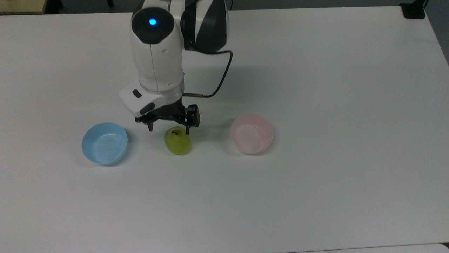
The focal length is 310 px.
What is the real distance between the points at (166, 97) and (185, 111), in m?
0.11
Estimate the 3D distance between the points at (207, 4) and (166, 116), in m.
0.25
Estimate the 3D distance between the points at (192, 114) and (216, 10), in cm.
23.6
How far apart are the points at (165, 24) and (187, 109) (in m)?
0.25
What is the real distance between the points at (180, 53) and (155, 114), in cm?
17.8
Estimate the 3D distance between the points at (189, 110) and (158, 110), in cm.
8.0
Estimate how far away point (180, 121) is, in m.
0.73
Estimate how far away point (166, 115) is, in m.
0.67
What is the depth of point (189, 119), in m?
0.76
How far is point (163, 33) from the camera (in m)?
0.50
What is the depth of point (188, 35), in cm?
58.0
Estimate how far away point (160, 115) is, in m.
0.67
